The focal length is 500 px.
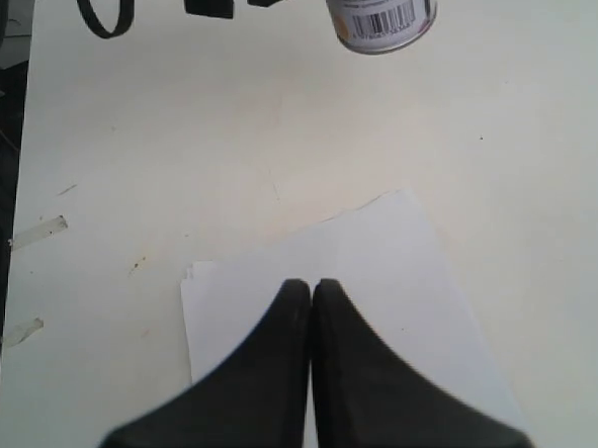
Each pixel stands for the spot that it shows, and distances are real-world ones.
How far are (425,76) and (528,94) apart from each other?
10.1 centimetres

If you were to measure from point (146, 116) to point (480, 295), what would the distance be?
16.79 inches

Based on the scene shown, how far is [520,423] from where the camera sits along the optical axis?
1.106 feet

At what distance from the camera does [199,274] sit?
461 mm

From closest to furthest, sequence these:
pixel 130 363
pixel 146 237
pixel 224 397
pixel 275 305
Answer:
1. pixel 224 397
2. pixel 275 305
3. pixel 130 363
4. pixel 146 237

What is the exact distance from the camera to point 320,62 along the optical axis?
56.3cm

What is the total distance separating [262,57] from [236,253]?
26.3 centimetres

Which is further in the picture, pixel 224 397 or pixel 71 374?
pixel 71 374

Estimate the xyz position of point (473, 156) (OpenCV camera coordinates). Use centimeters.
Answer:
(15.7, -6.1, 44.8)

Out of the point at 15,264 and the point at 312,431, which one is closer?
the point at 312,431

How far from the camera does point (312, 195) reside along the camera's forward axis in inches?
18.68

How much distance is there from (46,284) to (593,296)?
1.598 ft

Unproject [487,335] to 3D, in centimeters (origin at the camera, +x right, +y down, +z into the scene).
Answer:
(13.7, 8.1, 36.9)

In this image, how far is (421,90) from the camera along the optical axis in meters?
0.50

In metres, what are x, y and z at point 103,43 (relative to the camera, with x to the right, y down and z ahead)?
(-0.274, -0.253, 0.697)

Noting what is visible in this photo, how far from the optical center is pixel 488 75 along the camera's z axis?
48.8cm

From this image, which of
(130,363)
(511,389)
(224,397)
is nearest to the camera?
(224,397)

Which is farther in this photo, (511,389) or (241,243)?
(241,243)

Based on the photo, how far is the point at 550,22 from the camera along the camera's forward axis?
499 millimetres

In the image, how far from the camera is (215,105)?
575mm

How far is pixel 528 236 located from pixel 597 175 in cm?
7.9

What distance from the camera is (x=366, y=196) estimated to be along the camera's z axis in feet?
1.50

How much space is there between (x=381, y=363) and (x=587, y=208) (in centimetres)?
38.5
